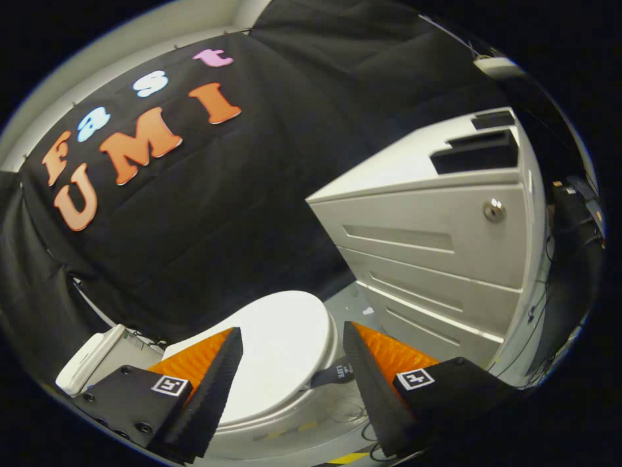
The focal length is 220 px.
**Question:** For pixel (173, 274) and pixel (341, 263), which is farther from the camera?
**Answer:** Pixel (341, 263).

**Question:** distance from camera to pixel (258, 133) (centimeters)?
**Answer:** 89.1 centimetres.

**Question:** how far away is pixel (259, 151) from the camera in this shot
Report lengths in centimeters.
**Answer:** 90.9 centimetres.

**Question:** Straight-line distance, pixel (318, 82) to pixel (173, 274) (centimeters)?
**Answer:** 139.2 centimetres.

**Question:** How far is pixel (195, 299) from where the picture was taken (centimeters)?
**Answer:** 94.4 centimetres.

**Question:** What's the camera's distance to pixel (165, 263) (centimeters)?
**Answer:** 84.7 centimetres.

